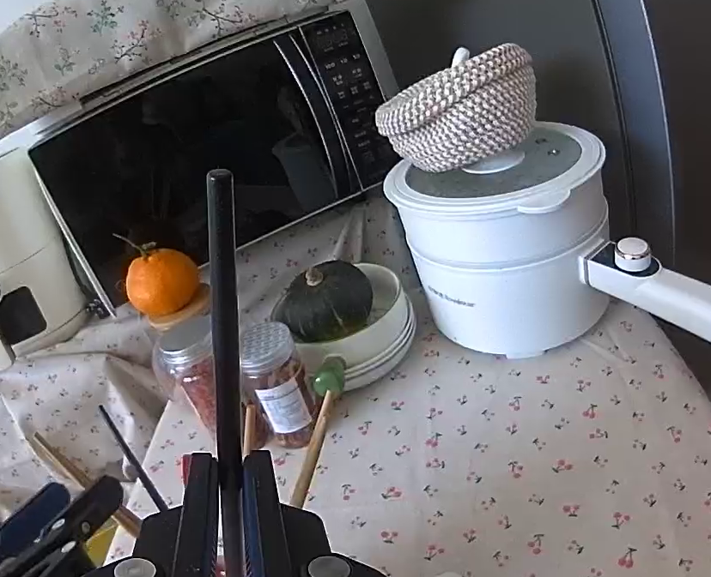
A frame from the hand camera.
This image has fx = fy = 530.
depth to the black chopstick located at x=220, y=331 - 0.119 m
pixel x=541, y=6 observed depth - 0.552 m
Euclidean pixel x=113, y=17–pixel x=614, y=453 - 0.658 m
